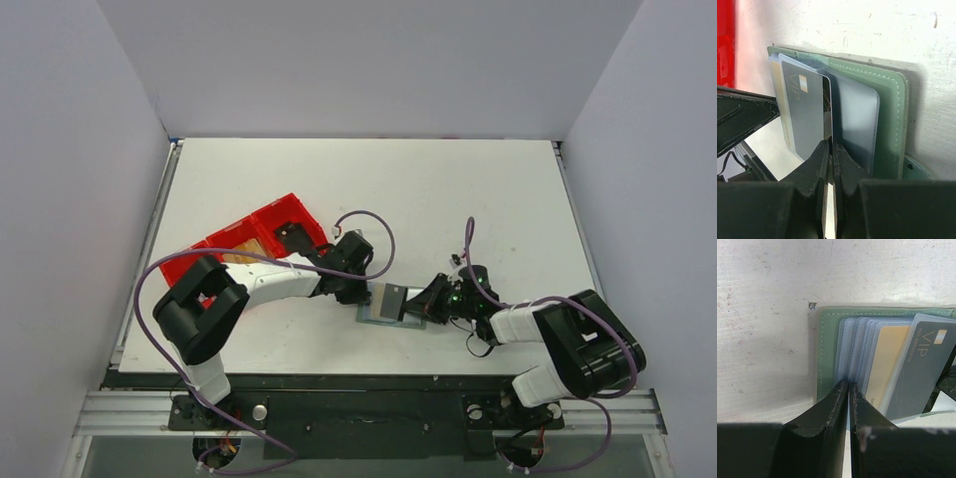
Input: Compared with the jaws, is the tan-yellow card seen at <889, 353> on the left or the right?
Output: right
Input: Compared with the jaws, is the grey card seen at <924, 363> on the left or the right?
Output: right
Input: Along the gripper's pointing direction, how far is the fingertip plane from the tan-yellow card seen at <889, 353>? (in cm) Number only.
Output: 1.4
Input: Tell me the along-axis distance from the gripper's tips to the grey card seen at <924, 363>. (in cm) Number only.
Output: 2.1
